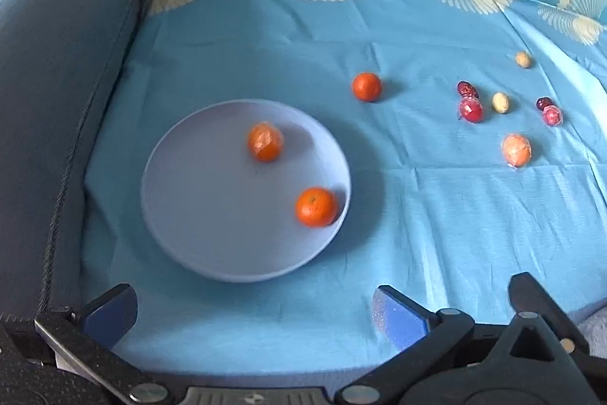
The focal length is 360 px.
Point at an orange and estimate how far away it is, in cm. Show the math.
Position in the image: (314, 208)
Endpoints: (295, 209), (337, 205)
Apparent size = √((337 - 295)² + (209 - 205)²) = 42 px
Real size ≈ 3.8 cm
Depth = focal length · real size / apparent size = 360 · 3.8 / 42 = 32.6 cm
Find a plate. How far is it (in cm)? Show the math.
Position in the image: (217, 208)
Endpoints: (141, 191), (350, 191)
Apparent size = 350 - 141 = 209 px
Real size ≈ 19.9 cm
Depth = focal length · real size / apparent size = 360 · 19.9 / 209 = 34.3 cm
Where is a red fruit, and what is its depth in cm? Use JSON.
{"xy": [470, 109], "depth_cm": 38.4}
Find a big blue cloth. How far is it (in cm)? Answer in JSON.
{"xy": [441, 223], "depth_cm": 33.8}
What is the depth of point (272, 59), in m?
0.453
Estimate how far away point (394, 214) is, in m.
0.345
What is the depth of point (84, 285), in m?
0.310
